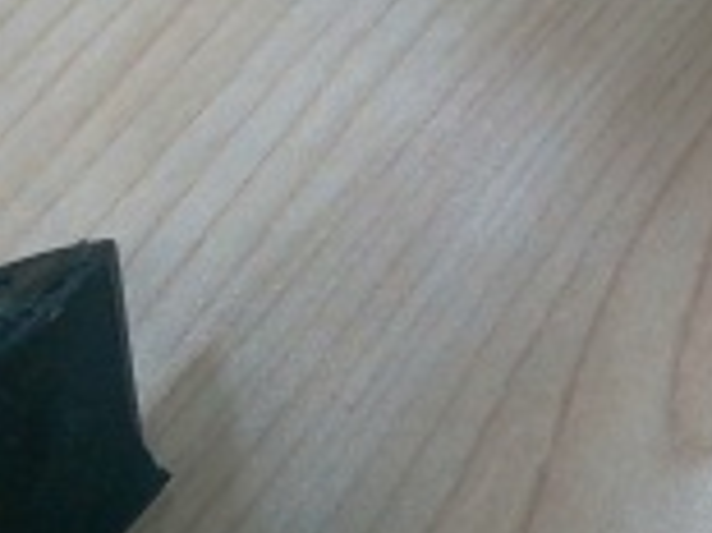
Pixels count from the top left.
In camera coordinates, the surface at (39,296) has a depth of 0.076 meters.
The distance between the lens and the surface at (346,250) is 0.107 meters.
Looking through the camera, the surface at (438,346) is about 0.101 meters away.
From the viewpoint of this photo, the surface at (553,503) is 0.093 meters away.
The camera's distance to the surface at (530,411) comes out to 0.097 meters.
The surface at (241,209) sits 0.111 meters from the camera.
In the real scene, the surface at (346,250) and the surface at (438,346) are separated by 0.015 meters, point to point.
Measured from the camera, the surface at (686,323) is 0.098 meters away.
